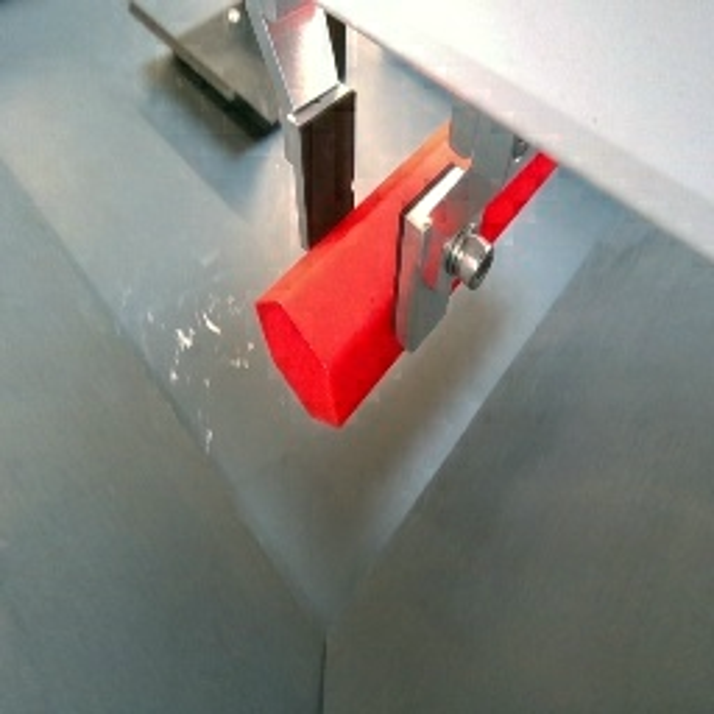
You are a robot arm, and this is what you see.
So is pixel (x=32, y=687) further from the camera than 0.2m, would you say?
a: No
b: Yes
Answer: a
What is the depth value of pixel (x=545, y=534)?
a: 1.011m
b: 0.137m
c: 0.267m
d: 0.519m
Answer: b
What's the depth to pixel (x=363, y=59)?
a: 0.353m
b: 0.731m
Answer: a
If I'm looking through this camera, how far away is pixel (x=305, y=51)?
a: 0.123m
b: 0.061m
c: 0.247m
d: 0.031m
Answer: a
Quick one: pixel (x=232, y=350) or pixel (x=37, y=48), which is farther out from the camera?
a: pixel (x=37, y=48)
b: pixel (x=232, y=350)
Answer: a
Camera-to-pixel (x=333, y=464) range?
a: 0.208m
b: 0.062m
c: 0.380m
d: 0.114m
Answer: a
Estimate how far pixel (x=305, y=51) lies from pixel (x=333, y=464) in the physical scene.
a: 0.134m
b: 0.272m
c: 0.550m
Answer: a
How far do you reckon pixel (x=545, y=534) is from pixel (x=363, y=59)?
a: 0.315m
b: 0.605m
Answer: a
